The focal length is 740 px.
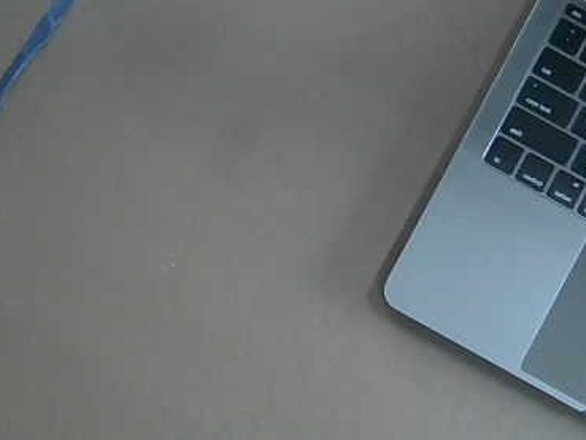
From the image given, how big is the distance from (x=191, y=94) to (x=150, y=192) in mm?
58

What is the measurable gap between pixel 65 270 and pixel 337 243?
146mm

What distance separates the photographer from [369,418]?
39.2cm

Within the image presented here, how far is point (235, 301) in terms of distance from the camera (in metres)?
0.395

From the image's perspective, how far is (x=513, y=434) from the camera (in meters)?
0.396

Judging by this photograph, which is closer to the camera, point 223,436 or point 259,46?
point 223,436

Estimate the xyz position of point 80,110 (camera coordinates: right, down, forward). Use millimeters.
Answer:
(-115, -59, 402)

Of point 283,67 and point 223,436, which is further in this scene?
point 283,67

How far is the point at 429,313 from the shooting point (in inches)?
15.63

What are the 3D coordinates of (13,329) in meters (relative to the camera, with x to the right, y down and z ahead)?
(-0.148, 0.058, 0.386)

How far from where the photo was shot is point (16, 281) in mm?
389

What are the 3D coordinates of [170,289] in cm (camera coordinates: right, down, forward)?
(-6.6, 3.7, 39.4)

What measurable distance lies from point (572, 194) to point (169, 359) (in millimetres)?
236

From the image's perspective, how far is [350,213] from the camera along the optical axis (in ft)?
1.327

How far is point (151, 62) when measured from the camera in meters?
0.407

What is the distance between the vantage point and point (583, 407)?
0.396 metres

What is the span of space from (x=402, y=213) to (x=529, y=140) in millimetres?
80

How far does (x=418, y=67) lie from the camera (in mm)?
416

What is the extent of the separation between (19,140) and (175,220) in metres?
0.093

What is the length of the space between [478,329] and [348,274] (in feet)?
0.250
